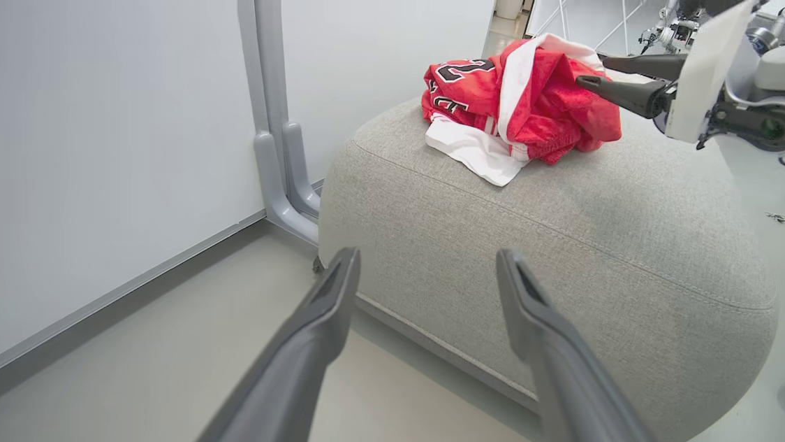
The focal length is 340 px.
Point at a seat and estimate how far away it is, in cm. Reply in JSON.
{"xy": [564, 244], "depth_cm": 34.7}
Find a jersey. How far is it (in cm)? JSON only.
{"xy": [459, 77], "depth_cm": 42.0}
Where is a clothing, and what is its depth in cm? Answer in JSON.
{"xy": [529, 105], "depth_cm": 35.0}
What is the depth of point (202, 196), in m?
0.57
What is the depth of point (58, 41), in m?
0.34
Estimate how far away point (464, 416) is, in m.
0.51
